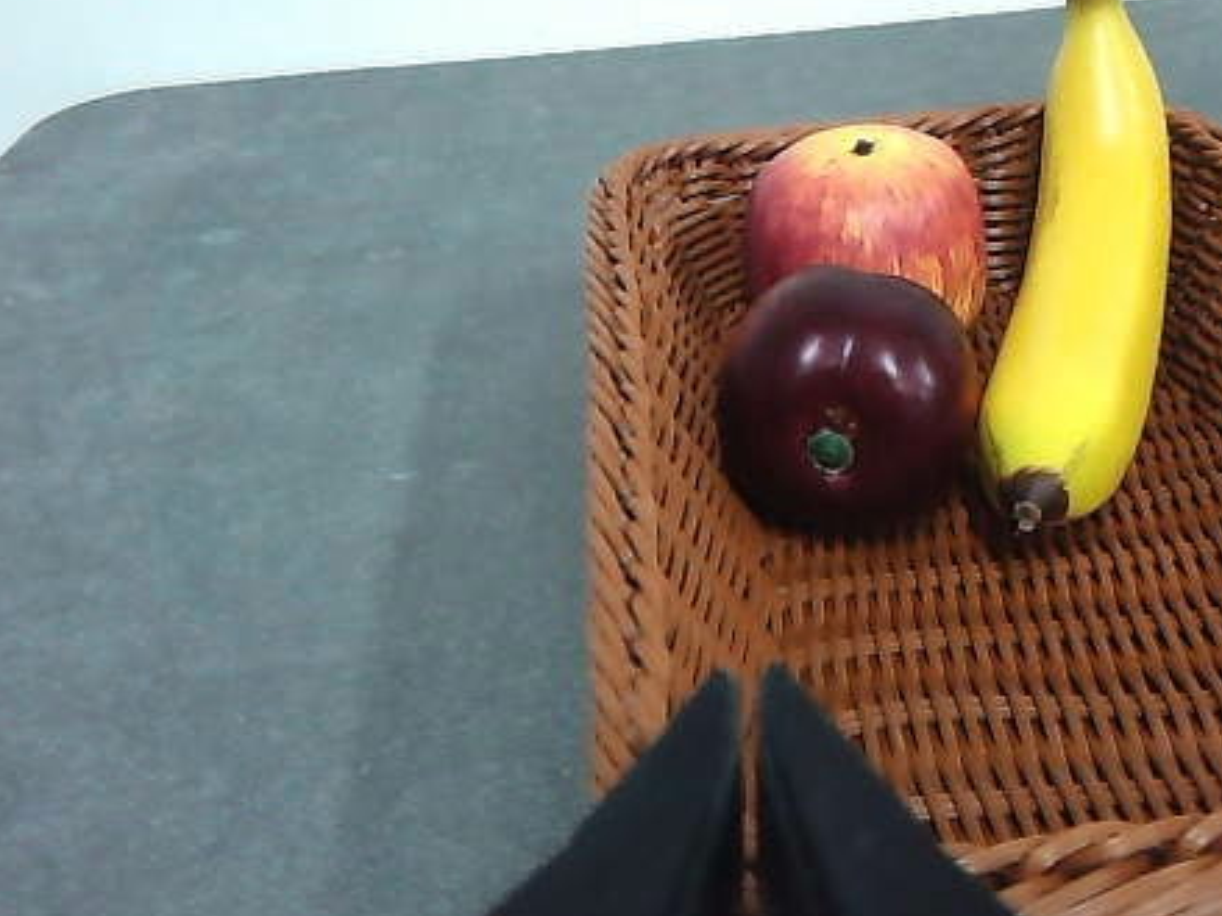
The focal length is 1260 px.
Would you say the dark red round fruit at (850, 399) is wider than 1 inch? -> yes
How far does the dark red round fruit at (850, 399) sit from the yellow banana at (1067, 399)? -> approx. 2.0 inches
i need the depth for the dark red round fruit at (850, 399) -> approx. 11.4 inches
